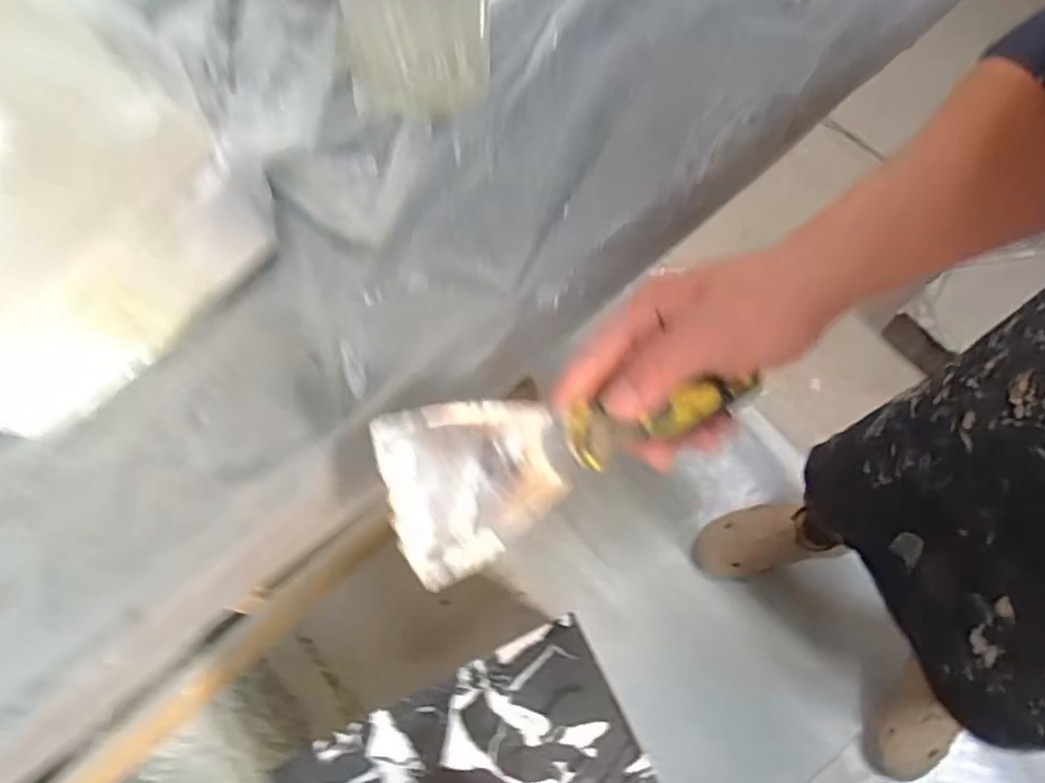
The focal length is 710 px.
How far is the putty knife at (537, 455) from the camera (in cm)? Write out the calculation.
Edge pixels: (379, 480), (752, 387)
Physical size across the line of sight ~ 17.8 cm
Size in pixels = sqrt((752 - 379)**2 + (480 - 387)**2) = 384 px
Depth = focal length * physical size / size in pixels = 710 * 17.8 / 384 = 32.9 cm
